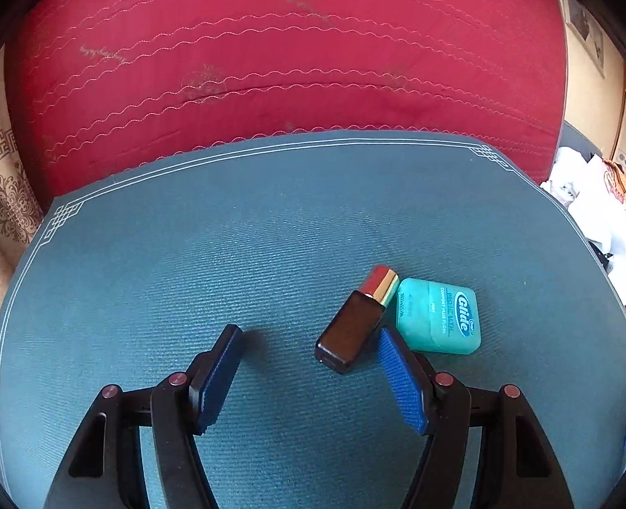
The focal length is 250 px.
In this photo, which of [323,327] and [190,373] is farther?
[323,327]

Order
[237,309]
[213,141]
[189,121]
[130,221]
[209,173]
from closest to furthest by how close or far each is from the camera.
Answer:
[237,309], [130,221], [209,173], [189,121], [213,141]

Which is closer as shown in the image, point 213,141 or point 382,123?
point 213,141

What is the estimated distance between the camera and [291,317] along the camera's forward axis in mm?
135

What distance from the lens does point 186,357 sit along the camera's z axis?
0.12 m

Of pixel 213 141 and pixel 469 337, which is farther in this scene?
pixel 213 141

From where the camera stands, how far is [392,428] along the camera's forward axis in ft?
0.31

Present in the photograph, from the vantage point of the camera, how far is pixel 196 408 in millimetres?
61

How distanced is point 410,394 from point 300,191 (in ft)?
0.59

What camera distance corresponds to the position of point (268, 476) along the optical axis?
0.255 feet

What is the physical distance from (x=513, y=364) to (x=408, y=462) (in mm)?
90

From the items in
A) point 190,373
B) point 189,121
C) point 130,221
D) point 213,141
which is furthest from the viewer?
point 213,141

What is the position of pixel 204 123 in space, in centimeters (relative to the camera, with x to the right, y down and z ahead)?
(-15.8, -19.4, 31.2)

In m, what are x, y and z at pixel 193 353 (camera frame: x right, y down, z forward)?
(-0.064, 0.053, 0.117)

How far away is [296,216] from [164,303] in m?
0.12

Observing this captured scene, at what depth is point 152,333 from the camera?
122mm

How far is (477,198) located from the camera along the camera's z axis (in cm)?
22.6

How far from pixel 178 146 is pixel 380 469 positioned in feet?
1.39

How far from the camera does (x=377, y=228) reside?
0.19 m

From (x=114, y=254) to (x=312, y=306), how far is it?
170 millimetres

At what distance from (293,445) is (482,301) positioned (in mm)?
145

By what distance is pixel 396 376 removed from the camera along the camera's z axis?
0.09 m

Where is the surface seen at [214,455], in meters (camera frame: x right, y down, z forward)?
(-0.045, 0.092, 0.082)
